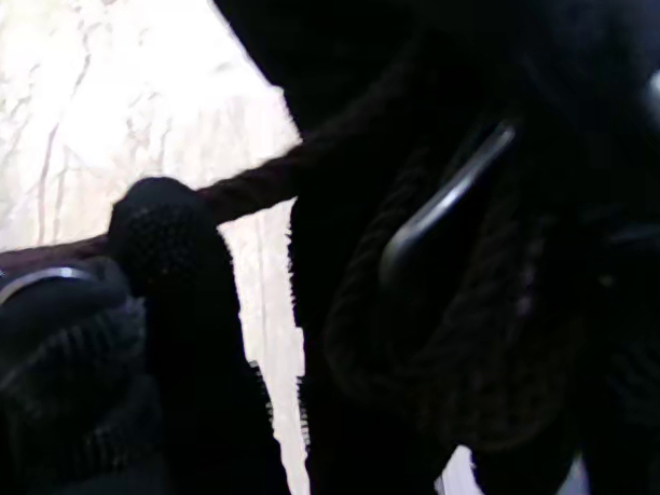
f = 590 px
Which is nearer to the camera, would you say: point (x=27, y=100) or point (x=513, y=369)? Point (x=513, y=369).
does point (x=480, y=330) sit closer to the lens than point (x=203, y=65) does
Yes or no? Yes.
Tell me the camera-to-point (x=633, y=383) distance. Roughly 71 mm.
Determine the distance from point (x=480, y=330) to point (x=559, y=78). Roughly 35 mm.
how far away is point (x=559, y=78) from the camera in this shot Roughly 79 mm.
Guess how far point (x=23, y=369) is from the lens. Roughly 66 mm.
